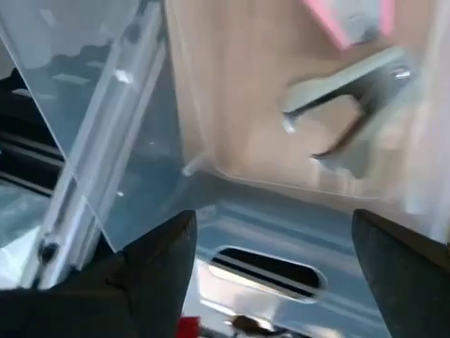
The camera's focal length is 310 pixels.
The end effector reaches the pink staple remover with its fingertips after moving three centimetres right, seven centimetres up and three centimetres forward.
